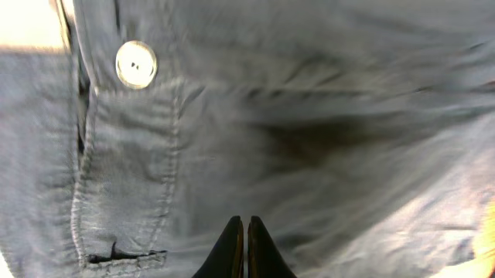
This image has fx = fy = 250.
How wide is the button where the fingers would close on it? Round it. Spell it out.
two centimetres

How far from the button at 136,58 is the fabric at 308,122? Round it. Spell it out.
twelve centimetres

From this vantage point, how far off is the fabric at 308,122? Round it. Spell it out.
eighteen centimetres

